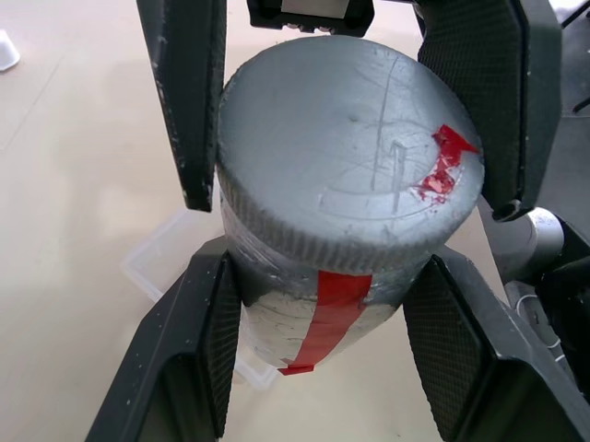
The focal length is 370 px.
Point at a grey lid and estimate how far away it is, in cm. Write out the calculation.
Pixel: (330, 120)
Edges: (219, 150), (481, 159)
Size in pixels = sqrt((481 - 219)^2 + (159 - 150)^2) = 262 px
Real size: about 4.3 cm
Depth = focal length * real size / size in pixels = 370 * 4.3 / 262 = 6.1 cm
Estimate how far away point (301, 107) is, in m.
0.061
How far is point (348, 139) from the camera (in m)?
0.060
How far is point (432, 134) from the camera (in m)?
0.061
